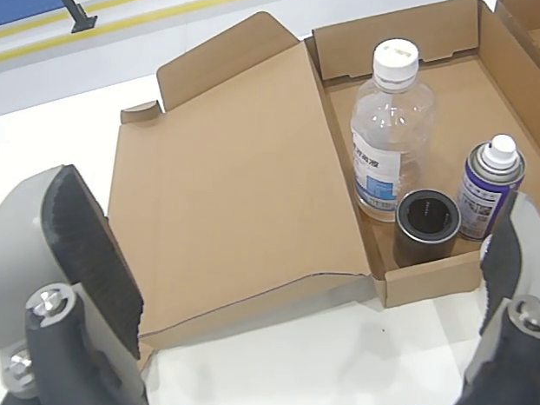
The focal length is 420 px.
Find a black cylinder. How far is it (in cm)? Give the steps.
Pixel: (425, 212)
Opposite edges: (425, 260), (429, 189)
Size in pixels = √((429 − 425)² + (260 − 189)²) = 71 px
True size ≈ 5.7 cm
Depth = focal length × true size / size in pixels = 420 × 5.7 / 71 = 33.7 cm
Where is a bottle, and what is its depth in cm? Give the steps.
Pixel: (394, 110)
Opposite edges: (350, 123), (430, 136)
Size in pixels = √((430 − 350)² + (136 − 123)²) = 81 px
True size ≈ 6.1 cm
Depth = focal length × true size / size in pixels = 420 × 6.1 / 81 = 31.6 cm
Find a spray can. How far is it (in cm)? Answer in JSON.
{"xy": [495, 164], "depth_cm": 30.8}
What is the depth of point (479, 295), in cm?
35.6
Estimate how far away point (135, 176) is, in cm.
49.1
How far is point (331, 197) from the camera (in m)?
0.363
